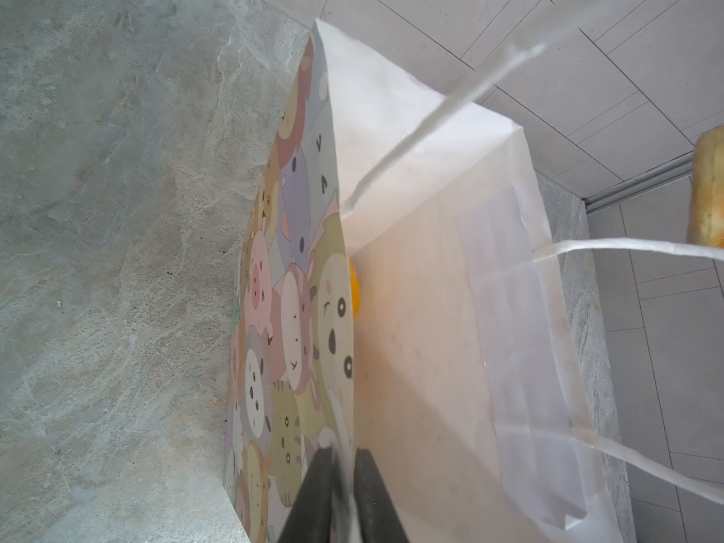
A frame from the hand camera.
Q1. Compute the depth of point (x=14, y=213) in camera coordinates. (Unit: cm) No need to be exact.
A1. ~25 cm

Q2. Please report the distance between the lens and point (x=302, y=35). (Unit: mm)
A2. ~472 mm

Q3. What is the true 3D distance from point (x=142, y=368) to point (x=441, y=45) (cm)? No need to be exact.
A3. ~64 cm

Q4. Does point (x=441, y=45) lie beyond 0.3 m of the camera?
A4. yes

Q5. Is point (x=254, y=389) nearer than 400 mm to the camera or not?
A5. yes

